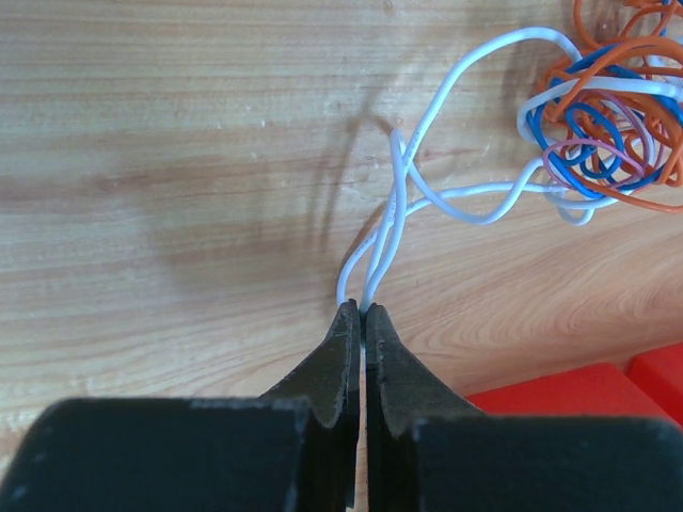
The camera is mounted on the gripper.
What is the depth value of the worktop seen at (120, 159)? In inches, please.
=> The camera is 4.8 in from the worktop seen at (120, 159).
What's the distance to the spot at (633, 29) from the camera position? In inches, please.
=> The spot at (633, 29) sits about 5.7 in away.
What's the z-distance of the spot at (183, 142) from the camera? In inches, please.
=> That's 4.9 in.
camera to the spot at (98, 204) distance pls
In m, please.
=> It's about 0.125 m away.
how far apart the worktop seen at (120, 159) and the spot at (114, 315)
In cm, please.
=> roughly 4.9 cm
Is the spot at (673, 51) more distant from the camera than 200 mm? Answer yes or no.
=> no
